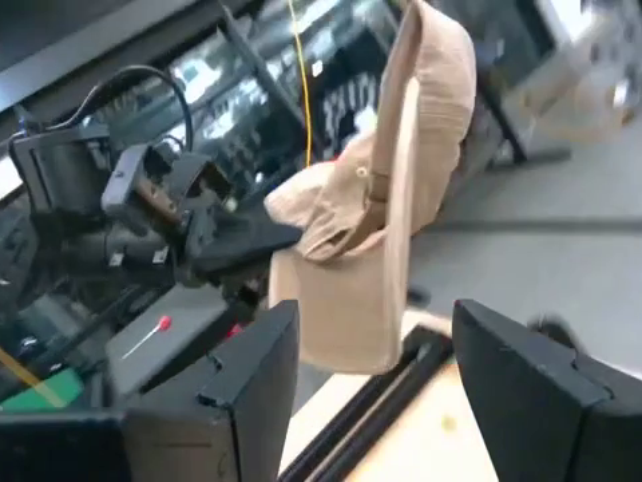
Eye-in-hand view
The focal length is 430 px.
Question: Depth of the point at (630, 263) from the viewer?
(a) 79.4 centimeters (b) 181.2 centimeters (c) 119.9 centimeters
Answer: b

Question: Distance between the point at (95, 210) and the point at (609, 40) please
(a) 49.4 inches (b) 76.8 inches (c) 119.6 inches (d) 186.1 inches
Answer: d

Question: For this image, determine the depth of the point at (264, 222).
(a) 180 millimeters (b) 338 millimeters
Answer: b

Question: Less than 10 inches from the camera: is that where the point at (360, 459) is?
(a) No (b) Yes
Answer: a

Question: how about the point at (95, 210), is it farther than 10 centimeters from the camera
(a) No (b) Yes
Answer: b

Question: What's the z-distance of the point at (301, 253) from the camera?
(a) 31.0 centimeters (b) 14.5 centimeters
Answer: a

